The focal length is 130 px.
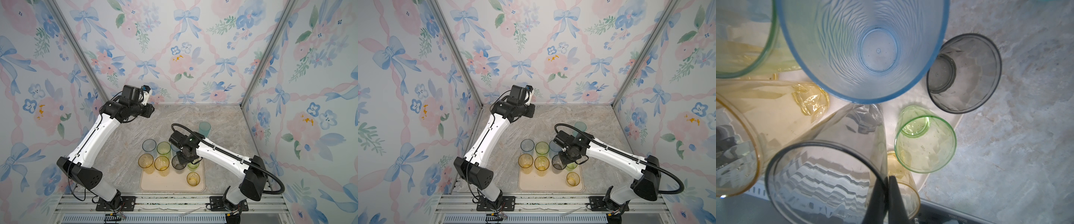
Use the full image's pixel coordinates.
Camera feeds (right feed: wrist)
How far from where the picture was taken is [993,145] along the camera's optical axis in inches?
9.47

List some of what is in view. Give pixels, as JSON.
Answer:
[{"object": "tall blue glass", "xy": [863, 48]}, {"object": "tall smoky grey glass", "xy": [824, 174]}, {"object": "short grey glass", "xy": [965, 73]}, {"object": "short green glass", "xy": [925, 143]}]

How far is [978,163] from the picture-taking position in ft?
0.830

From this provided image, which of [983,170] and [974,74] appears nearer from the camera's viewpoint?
[974,74]

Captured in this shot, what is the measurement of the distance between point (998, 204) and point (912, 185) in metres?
0.261

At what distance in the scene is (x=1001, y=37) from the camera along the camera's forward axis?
18.9 cm

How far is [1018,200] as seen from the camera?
277 mm

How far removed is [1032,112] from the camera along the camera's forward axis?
0.725ft

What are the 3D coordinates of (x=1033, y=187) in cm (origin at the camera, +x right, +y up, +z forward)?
(31.1, -14.9, 26.6)

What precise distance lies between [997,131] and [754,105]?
1.104ft

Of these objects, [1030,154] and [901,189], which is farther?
[1030,154]

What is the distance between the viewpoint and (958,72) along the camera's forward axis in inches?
7.60

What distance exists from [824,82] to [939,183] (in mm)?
292

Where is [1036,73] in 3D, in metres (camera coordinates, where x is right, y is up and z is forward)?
(0.241, 0.058, 0.203)

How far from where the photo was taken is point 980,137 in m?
0.236

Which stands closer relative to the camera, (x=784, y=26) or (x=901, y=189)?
(x=784, y=26)

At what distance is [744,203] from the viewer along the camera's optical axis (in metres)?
0.293
